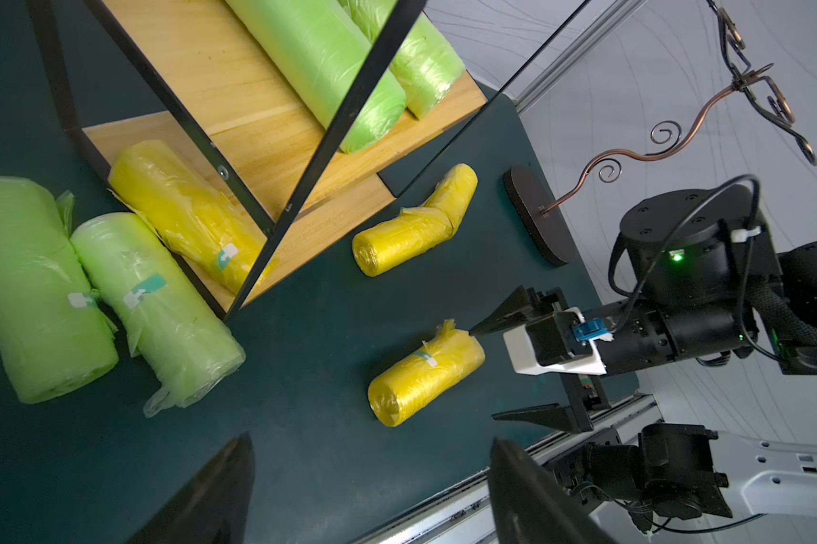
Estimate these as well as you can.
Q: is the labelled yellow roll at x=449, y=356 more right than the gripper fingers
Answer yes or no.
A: yes
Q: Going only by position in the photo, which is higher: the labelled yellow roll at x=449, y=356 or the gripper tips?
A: the labelled yellow roll at x=449, y=356
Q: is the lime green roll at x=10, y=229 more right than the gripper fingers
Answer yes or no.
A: no
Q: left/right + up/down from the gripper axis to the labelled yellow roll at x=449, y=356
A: right 8.4 cm and down 14.2 cm
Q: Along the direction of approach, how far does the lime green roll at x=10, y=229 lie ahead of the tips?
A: 12.7 cm
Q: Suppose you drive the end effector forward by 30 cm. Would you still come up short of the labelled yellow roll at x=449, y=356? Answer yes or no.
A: no
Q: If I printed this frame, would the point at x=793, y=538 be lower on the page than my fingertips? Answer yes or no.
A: yes
